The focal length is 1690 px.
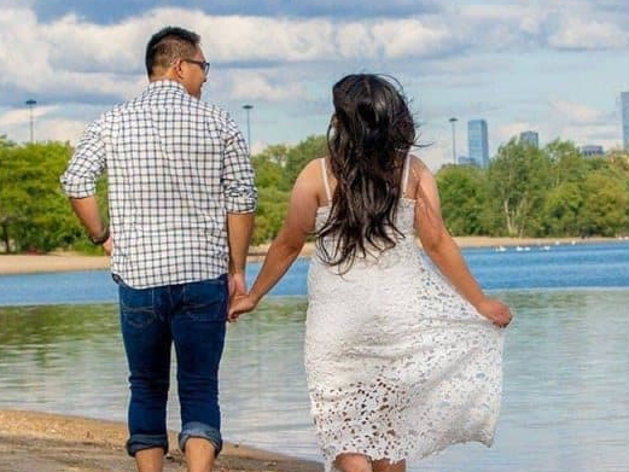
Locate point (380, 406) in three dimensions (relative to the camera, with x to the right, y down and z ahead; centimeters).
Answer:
(25, 64, 632)

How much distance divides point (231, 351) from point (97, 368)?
288cm

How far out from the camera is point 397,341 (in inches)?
247

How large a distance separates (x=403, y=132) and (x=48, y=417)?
31.7 feet

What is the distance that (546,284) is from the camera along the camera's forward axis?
5307 centimetres

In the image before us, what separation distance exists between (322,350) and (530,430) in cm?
747

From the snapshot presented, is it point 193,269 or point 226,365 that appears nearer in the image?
point 193,269

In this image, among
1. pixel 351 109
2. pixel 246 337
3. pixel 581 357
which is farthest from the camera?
pixel 246 337

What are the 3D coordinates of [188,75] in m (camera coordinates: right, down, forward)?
(-0.51, -0.65, 6.80)

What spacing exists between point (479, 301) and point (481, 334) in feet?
0.42

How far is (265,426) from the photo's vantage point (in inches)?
567

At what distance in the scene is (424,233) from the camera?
633 centimetres

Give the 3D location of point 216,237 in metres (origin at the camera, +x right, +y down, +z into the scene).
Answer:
(-0.38, 0.00, 6.59)

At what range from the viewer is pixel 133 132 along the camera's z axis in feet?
21.7

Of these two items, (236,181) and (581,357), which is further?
(581,357)

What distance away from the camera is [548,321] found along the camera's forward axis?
30.0 m

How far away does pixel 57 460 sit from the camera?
10.1 m

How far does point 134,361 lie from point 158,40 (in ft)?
4.26

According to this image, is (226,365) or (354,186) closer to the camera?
(354,186)

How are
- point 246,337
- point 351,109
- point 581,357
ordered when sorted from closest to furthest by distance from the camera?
point 351,109
point 581,357
point 246,337

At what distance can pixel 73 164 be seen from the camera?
6.71 m

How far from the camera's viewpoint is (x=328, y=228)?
6.30 metres

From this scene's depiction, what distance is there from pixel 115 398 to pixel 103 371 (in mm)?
3754
